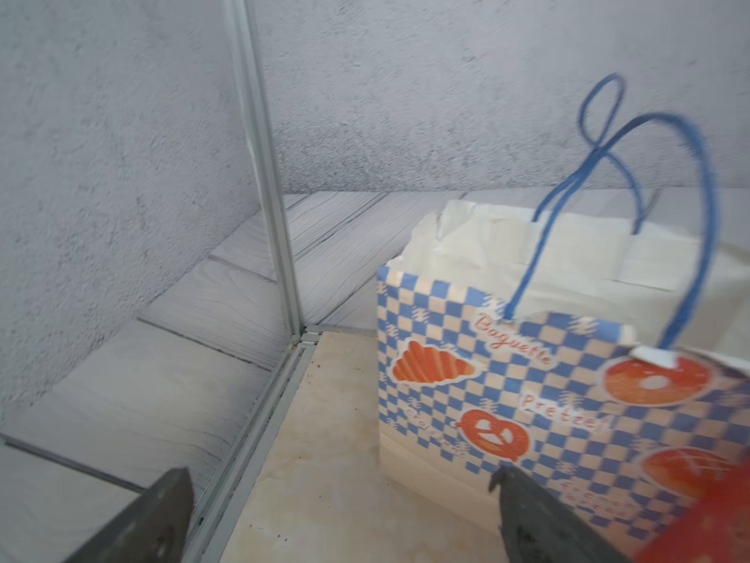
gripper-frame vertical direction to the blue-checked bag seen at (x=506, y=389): down
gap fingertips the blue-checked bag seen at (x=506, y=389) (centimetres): 15
